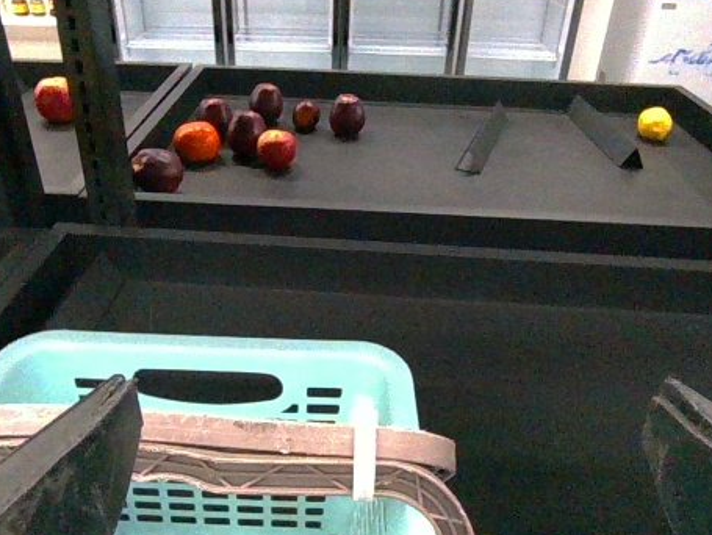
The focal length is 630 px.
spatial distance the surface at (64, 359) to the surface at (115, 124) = 44.3 cm
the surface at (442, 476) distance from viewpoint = 24.0 cm
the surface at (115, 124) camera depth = 79.2 cm
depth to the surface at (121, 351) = 43.6 cm
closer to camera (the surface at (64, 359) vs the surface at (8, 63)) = the surface at (64, 359)
